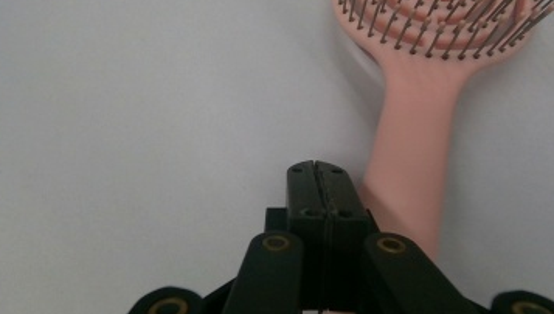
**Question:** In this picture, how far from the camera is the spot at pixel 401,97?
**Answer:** 9.9 cm

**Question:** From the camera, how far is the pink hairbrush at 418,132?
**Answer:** 9.5 cm

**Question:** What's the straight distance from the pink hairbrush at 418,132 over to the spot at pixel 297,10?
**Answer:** 7.2 cm

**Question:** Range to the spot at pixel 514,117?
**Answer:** 11.6 cm

